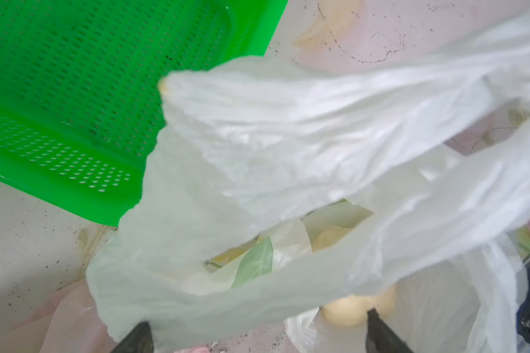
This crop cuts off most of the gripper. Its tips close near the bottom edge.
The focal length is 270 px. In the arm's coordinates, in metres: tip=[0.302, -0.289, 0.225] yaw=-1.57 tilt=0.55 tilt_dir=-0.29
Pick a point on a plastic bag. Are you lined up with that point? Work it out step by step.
Plastic bag: at (280, 139)
Going straight down, the gripper lands at: (227, 241)
Offset right in the image: about -0.001 m
Offset up in the image: about 0.058 m
Image right, in the arm's axes = (cos(yaw), sin(yaw)) = (cos(-1.57), sin(-1.57)) = (0.001, -1.000)
Image up, in the arm's axes = (-sin(yaw), cos(yaw)) = (1.000, 0.001)
Move = offset right * image right + offset up * image up = -0.001 * (0.001, -1.000) + 0.058 * (1.000, 0.001) = (0.058, 0.001) m
New position = tip + move = (0.302, -0.289) + (0.058, 0.001) = (0.360, -0.288) m
Distance to move = sqrt(0.058^2 + 0.001^2) = 0.058 m
Lined up (within 0.02 m)? 0.058 >= 0.02, so no
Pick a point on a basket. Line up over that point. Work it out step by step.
Basket: at (30, 41)
Going straight down, the gripper lands at: (227, 241)
Offset right in the image: about -0.193 m
Offset up in the image: about 0.188 m
Image right, in the arm's axes = (cos(yaw), sin(yaw)) = (cos(-1.57), sin(-1.57)) = (0.001, -1.000)
Image up, in the arm's axes = (-sin(yaw), cos(yaw)) = (1.000, 0.001)
Move = offset right * image right + offset up * image up = -0.193 * (0.001, -1.000) + 0.188 * (1.000, 0.001) = (0.188, 0.193) m
New position = tip + move = (0.302, -0.289) + (0.188, 0.193) = (0.490, -0.096) m
Distance to move = sqrt(0.188^2 + 0.193^2) = 0.269 m
Lined up before the move (within 0.02 m)? 0.269 >= 0.02, so no
